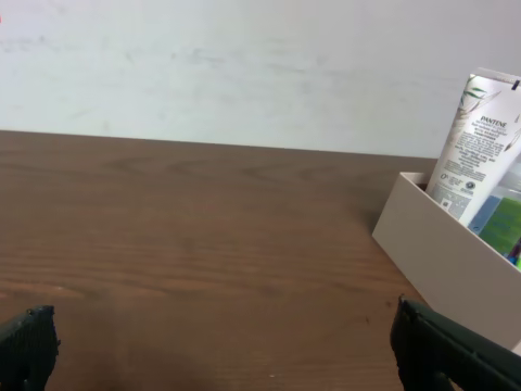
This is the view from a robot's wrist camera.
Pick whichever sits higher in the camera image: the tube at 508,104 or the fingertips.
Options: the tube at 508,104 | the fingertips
the tube at 508,104
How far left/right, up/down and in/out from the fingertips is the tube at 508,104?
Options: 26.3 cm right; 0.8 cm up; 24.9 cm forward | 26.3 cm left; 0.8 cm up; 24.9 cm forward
26.3 cm right; 0.8 cm up; 24.9 cm forward
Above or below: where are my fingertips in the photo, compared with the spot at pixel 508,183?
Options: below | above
below
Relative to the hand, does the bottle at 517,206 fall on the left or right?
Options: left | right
right
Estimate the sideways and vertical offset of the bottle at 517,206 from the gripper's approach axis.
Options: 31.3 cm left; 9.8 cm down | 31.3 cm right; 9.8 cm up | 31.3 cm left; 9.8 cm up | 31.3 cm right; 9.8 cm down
31.3 cm right; 9.8 cm down
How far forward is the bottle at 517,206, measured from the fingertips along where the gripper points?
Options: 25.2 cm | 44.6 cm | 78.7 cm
25.2 cm
